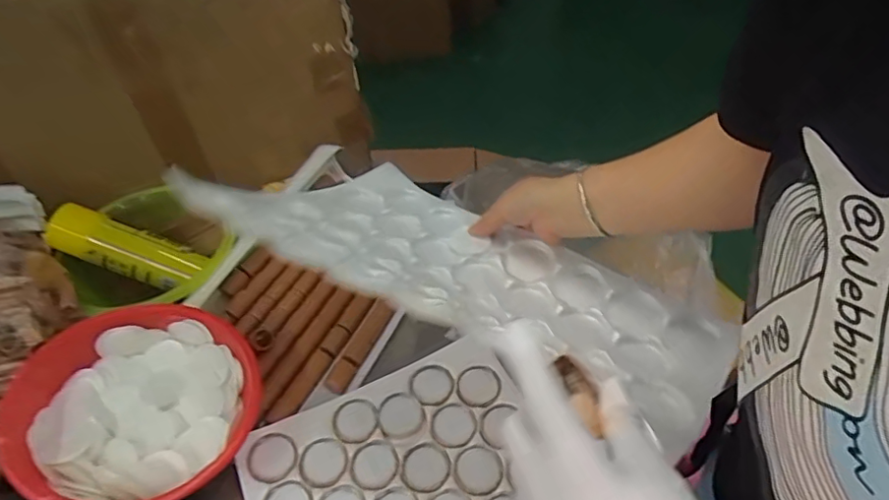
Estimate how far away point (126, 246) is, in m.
0.702
